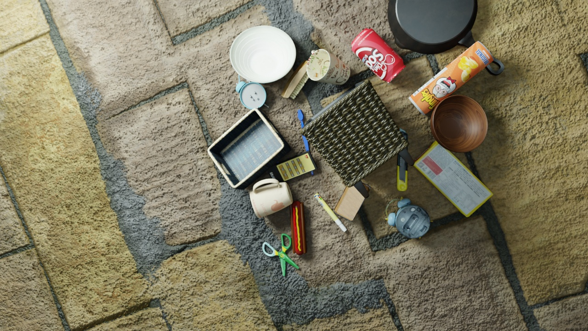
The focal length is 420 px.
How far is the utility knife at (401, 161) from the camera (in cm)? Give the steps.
Edges: (402, 129), (402, 191)
True size parallel to the image plane: about 16.9 cm
Size in pixels = 191 - 129 = 62 px
Depth = focal length * true size / size in pixels = 420 * 16.9 / 62 = 114.5 cm
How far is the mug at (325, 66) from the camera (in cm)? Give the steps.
Edges: (306, 69), (350, 69)
True size parallel to the image plane: about 11.6 cm
Size in pixels = 350 - 306 = 44 px
Depth = focal length * true size / size in pixels = 420 * 11.6 / 44 = 110.7 cm
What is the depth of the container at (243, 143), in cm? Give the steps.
Edges: (221, 173), (275, 127)
True size parallel to the image plane: about 19.5 cm
Size in pixels = sqrt((275 - 221)^2 + (173 - 127)^2) = 71 px
Depth = focal length * true size / size in pixels = 420 * 19.5 / 71 = 115.4 cm
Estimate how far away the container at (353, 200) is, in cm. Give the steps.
Edges: (364, 183), (345, 218)
True size parallel to the image plane: about 10.7 cm
Size in pixels = sqrt((364 - 345)^2 + (218 - 183)^2) = 40 px
Depth = focal length * true size / size in pixels = 420 * 10.7 / 40 = 112.3 cm
